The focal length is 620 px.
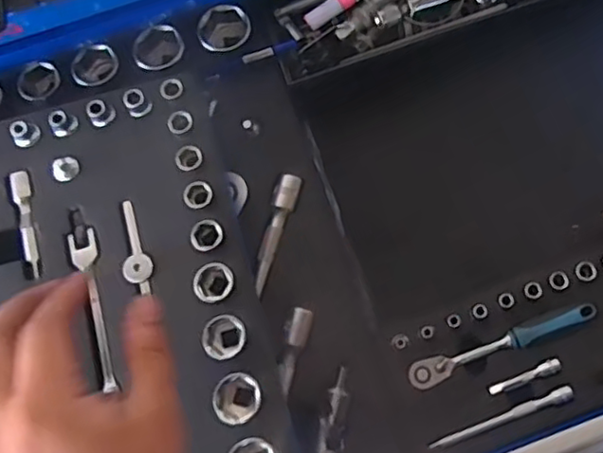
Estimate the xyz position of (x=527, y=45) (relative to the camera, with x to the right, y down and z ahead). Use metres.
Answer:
(0.180, -0.144, 0.466)

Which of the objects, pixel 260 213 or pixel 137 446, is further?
pixel 260 213

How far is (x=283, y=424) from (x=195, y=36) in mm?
290

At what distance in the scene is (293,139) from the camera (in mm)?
480

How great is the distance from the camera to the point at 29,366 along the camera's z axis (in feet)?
1.006

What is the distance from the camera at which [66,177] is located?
0.435m

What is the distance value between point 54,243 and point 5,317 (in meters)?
0.103

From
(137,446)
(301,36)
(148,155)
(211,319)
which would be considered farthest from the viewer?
(301,36)

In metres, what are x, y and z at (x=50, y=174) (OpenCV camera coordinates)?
(-0.167, -0.036, 0.436)

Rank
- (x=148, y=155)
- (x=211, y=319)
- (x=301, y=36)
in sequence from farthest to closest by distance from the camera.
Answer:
(x=301, y=36), (x=148, y=155), (x=211, y=319)

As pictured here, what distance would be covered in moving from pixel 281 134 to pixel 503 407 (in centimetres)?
25.2

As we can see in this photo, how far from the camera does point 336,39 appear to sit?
19.10 inches

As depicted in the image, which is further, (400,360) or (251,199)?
(251,199)

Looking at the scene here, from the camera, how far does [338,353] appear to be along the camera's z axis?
0.430 m

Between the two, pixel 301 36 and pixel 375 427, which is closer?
pixel 375 427

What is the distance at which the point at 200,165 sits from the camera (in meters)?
0.427

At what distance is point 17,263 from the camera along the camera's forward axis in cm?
43.2

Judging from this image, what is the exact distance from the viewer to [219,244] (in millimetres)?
411

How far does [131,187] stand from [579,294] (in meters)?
0.311

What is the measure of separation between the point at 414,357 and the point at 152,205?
203mm

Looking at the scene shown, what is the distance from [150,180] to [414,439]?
0.801ft

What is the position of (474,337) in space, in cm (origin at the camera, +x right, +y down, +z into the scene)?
(11.7, 7.5, 41.5)

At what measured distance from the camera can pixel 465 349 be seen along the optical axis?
415 mm
